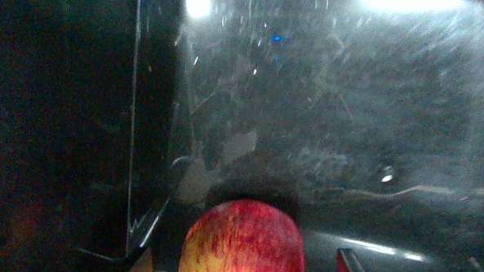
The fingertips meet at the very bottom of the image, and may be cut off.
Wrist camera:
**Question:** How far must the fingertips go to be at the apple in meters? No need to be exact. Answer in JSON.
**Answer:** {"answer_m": 0.03}

